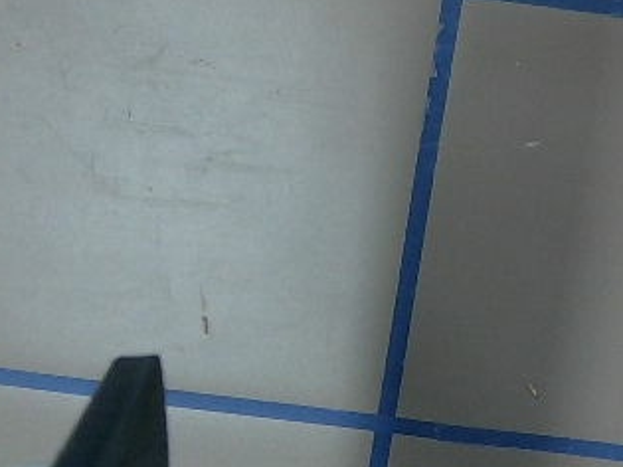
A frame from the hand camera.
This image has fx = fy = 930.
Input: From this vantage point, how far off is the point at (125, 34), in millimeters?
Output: 454 mm from the camera.
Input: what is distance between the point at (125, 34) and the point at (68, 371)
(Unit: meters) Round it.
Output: The distance is about 0.18 m.
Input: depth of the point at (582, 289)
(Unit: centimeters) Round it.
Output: I'd estimate 48 cm.
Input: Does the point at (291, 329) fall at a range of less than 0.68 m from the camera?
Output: Yes
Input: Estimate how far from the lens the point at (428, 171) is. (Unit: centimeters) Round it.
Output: 47 cm, roughly.
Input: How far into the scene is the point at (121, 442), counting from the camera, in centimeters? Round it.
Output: I'd say 13 cm.
